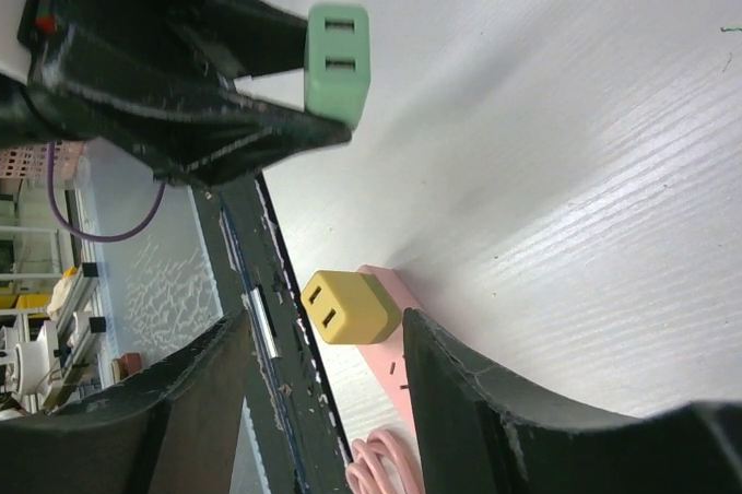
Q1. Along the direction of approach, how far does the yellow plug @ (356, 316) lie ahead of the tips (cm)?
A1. 5.8 cm.

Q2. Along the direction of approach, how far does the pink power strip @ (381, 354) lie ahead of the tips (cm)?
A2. 5.8 cm.

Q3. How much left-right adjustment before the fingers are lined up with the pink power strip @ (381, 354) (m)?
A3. Right: 0.033 m.

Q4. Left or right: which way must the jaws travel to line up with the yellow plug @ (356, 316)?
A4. Right.

